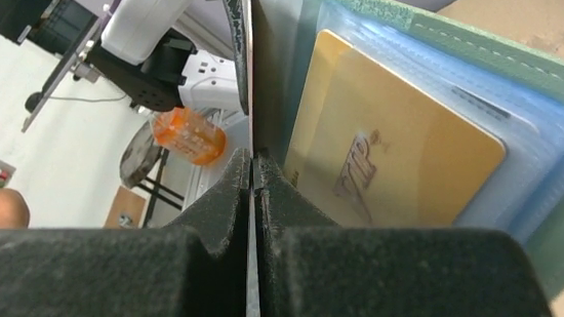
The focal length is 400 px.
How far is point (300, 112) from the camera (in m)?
0.14
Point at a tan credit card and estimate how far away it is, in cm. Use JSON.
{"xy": [390, 159], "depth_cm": 11.7}
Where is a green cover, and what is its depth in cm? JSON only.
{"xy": [542, 72], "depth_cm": 7.9}
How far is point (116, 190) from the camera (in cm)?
283.6
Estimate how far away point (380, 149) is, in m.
0.12
